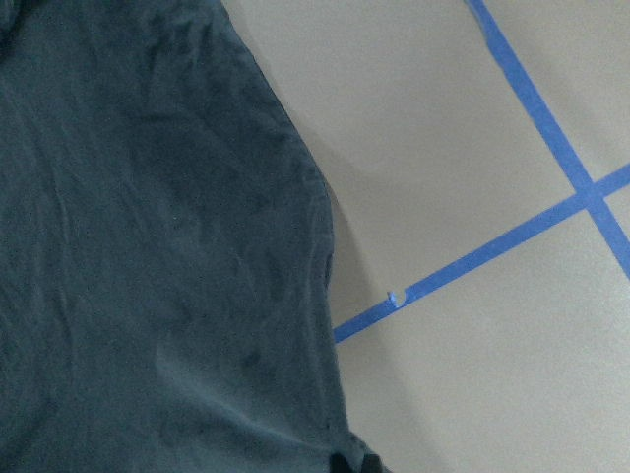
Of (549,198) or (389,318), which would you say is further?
(389,318)

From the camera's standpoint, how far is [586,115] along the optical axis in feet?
0.822

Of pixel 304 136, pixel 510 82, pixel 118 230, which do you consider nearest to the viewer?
pixel 510 82

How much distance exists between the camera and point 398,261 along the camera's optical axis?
29.0 cm

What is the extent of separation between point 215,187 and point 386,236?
0.116 meters

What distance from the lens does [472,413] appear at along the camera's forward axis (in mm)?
300

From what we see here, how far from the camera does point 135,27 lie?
0.295 metres

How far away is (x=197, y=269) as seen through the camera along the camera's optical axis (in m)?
0.301

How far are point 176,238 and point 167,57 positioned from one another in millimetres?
118

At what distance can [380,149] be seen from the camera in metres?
0.279

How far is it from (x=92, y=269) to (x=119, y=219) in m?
0.041

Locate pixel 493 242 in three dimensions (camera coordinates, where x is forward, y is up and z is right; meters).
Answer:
(0.275, -0.005, 0.107)

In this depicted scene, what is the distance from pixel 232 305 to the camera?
295 mm

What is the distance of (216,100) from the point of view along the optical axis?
0.963ft

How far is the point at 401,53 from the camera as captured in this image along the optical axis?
26.5 centimetres

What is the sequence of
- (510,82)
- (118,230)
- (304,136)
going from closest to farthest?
(510,82)
(304,136)
(118,230)

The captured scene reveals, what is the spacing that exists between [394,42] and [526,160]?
0.334 ft

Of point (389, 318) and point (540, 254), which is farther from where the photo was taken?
point (389, 318)

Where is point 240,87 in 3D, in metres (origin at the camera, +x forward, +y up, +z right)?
(0.288, 0.094, -0.048)

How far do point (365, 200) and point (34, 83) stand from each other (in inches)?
9.69

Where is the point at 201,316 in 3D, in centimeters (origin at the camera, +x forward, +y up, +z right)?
(30.0, -5.4, -7.6)

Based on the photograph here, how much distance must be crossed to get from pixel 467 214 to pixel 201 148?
17.5cm

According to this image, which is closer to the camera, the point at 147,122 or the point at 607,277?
the point at 607,277
